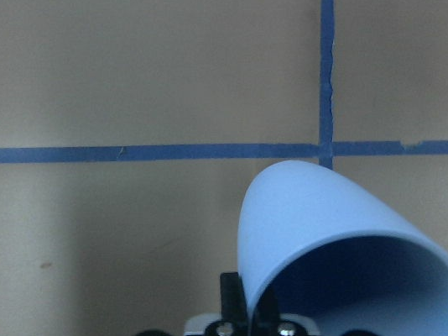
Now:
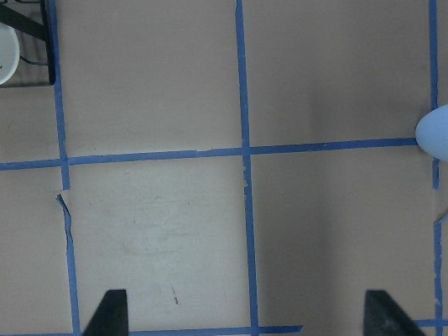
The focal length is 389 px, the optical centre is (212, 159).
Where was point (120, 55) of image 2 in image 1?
out of view
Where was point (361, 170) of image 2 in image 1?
[190, 200]
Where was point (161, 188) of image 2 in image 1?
out of view
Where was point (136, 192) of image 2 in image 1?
out of view
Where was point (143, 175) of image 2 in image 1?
out of view
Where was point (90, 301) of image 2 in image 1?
out of view
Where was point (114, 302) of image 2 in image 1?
on the gripper
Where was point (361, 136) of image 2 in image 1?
[192, 137]
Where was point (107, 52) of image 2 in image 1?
out of view
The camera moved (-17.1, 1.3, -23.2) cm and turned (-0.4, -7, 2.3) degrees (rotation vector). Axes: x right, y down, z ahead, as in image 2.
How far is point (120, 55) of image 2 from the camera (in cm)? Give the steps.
Same point in image 1: out of view, so can't triangulate
Estimated depth ≈ 50.0 cm
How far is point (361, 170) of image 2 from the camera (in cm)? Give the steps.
Same point in image 1: (190, 200)
Lens distortion: small
Without the rotation = (190, 200) rotated by (0.4, 7, -2.3) degrees = (239, 197)
Shift in x = 239 - 361 = -122 px
Pixels from centre = 239 - 212 = 27 px
Depth = (focal length · move right - pixels from centre · move ahead) / shift = (389 · (-17.1) - 27 · (-23.2)) / (-122) = (-6651.9 - (-626.4)) / (-122) = -6025.5 / (-122) = 49.4 cm
